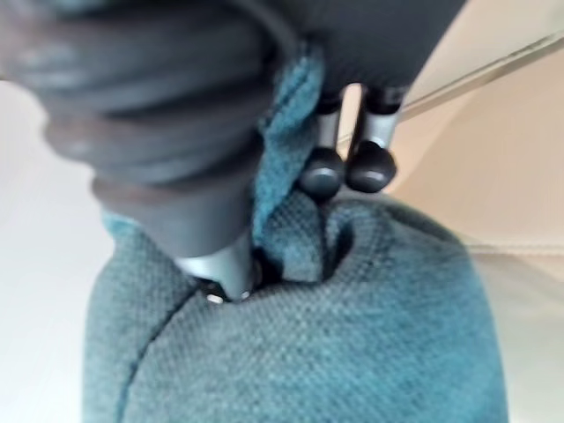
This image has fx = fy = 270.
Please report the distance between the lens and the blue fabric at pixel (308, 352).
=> About 69mm.
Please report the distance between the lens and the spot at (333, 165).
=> About 95mm.
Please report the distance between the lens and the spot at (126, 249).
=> About 84mm.
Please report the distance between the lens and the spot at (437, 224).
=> About 103mm.
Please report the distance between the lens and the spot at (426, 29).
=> About 71mm.
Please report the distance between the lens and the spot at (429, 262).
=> About 83mm.
